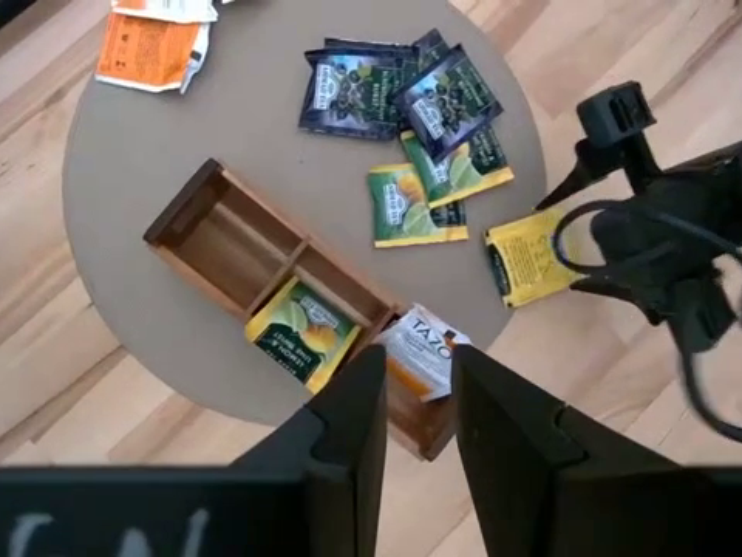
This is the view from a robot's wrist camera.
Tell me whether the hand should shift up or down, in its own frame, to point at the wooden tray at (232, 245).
Down.
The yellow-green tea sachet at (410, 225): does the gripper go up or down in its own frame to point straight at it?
Down.
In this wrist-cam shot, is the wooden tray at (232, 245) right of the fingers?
No.
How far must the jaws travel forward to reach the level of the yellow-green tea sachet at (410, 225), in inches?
~11.5 inches.
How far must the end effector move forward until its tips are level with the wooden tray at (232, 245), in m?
~0.269 meters.
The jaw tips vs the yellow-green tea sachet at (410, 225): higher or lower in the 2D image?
Lower.
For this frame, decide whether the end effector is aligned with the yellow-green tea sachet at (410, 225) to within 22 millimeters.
No.
